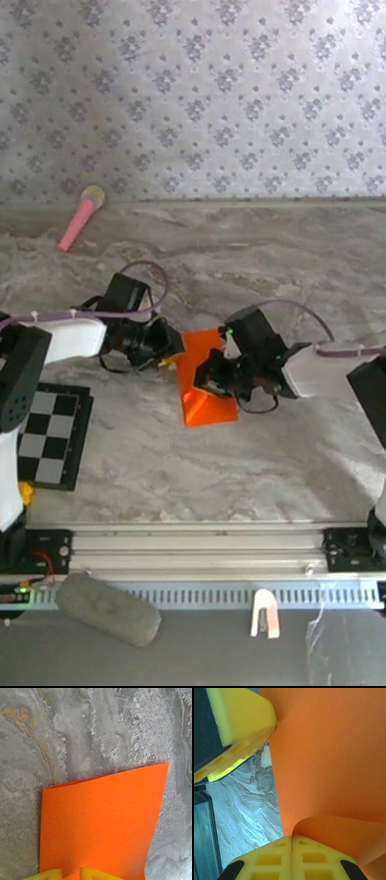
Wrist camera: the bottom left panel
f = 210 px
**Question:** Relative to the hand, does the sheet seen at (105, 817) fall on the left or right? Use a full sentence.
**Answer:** To bring the tool in line with the sheet seen at (105, 817), nudge it right.

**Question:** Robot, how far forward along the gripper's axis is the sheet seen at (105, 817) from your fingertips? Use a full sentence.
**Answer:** Measured along the approach axis, the fingertips are short of the sheet seen at (105, 817) by 1.9 cm.

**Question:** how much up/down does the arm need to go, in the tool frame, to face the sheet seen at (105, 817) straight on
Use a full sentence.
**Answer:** To bring the jaws onto the sheet seen at (105, 817) vertically in the wrist view, the gripper should travel 2.1 cm up.

